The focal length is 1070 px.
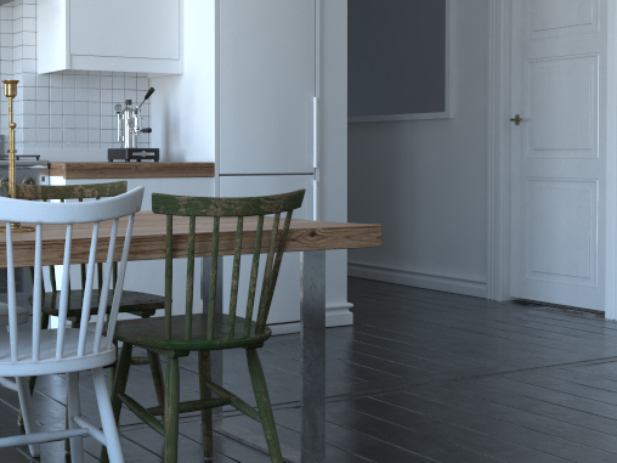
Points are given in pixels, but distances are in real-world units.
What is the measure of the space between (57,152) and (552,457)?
123 inches

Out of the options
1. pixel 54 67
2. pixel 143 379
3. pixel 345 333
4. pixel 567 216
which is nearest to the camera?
pixel 143 379

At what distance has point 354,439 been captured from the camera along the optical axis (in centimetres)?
351

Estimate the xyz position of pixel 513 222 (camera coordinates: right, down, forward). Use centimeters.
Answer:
(126, -6, 680)

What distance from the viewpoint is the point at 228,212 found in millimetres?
2691

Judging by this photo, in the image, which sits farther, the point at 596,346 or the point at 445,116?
the point at 445,116

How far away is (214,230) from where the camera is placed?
8.83 feet

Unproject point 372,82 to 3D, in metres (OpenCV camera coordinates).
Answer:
(0.46, -1.08, 7.76)

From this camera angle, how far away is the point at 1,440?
2.64m

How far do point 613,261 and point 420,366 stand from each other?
1.86 meters

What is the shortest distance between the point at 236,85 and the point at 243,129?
0.72 feet

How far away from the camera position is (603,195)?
6225 mm

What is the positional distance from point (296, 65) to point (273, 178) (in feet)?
1.94

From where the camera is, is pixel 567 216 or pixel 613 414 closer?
pixel 613 414

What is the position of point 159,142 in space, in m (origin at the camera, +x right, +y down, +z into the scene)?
(-0.80, -0.48, 5.69)

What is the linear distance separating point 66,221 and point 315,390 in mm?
1075

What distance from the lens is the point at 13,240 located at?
248cm

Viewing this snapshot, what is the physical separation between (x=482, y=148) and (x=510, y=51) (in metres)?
0.63

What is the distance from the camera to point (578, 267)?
6.40m

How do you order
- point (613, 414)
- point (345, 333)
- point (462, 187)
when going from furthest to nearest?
point (462, 187) → point (345, 333) → point (613, 414)

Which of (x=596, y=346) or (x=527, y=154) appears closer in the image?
(x=596, y=346)

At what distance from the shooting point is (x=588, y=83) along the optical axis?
627cm

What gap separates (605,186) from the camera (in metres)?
6.21
